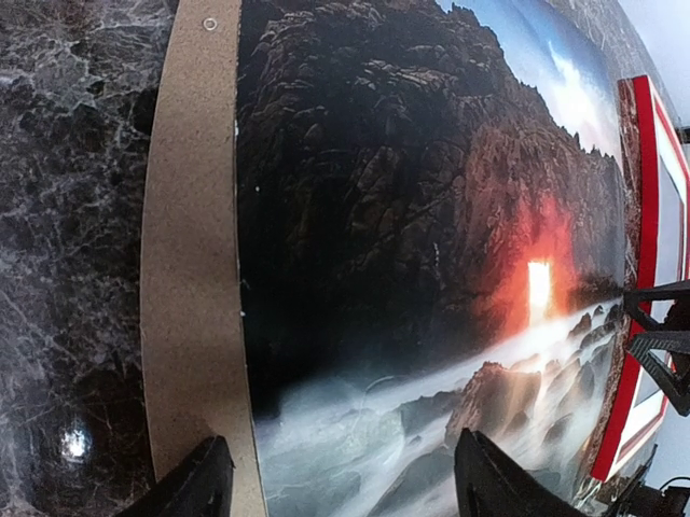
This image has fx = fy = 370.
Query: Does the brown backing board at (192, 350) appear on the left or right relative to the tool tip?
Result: left
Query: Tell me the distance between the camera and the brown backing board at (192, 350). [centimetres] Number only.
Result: 9.2
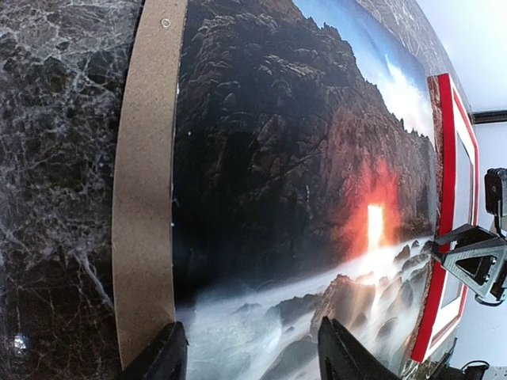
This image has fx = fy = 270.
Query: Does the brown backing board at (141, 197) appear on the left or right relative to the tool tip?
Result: left
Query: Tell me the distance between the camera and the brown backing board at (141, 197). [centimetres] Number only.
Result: 9.1
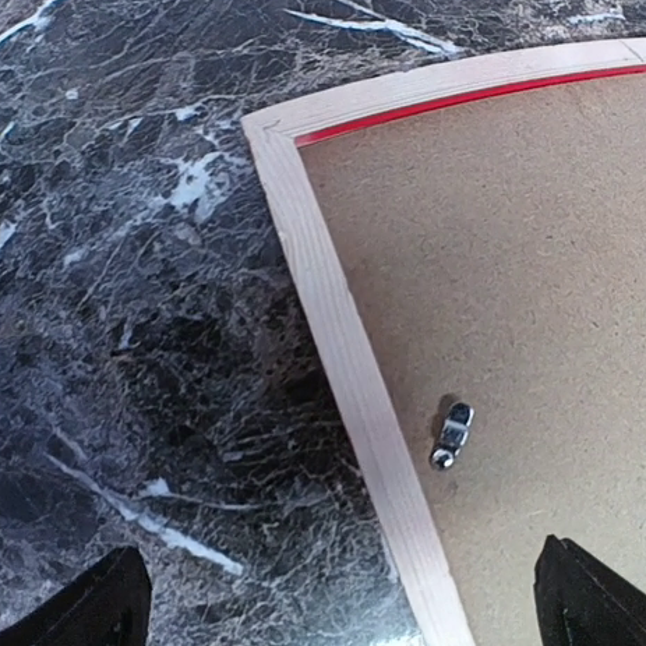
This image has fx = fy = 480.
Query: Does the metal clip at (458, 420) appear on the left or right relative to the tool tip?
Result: right
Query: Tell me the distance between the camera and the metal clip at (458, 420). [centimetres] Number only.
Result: 14.9
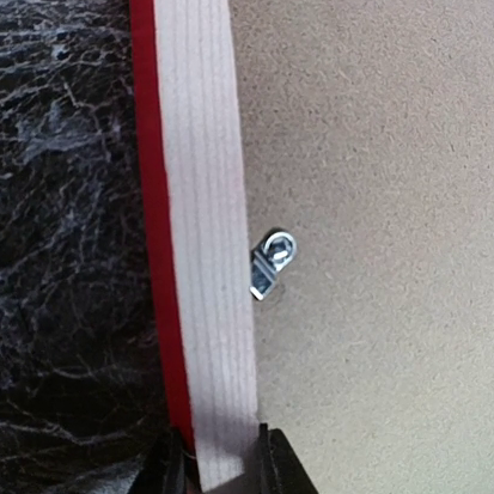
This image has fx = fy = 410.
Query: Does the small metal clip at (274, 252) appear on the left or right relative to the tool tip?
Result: right
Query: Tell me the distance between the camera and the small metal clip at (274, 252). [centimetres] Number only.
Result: 9.5
